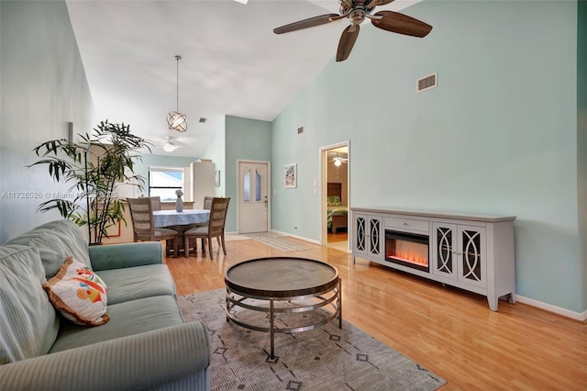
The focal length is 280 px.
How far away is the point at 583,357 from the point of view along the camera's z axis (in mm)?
1823

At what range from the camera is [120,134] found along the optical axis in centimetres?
318

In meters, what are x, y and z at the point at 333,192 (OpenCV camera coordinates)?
(1.22, -0.10, 8.61)

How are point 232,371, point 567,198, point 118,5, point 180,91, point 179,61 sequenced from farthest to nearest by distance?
point 180,91
point 179,61
point 118,5
point 567,198
point 232,371

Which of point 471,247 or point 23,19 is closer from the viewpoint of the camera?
point 23,19

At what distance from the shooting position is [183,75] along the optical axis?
533 cm

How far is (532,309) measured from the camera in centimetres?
257

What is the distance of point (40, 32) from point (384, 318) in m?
3.70

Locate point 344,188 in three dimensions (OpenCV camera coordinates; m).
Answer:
(1.59, -0.21, 8.80)

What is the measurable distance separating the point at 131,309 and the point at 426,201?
3358mm

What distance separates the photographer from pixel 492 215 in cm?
289

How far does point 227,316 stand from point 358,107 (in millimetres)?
3804

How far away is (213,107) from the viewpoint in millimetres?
6652

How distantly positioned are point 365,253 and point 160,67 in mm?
4707

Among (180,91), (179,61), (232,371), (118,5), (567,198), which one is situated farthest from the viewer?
(180,91)

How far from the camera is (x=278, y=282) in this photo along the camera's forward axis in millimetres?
1995

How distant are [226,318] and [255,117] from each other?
5806mm

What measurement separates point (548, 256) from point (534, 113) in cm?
132

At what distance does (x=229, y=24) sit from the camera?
4.11 metres

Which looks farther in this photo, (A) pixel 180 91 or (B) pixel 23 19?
(A) pixel 180 91

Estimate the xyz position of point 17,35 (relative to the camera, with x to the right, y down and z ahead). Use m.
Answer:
(-1.80, -1.04, 1.84)

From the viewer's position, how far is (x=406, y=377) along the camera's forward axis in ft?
5.28

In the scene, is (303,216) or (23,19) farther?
(303,216)
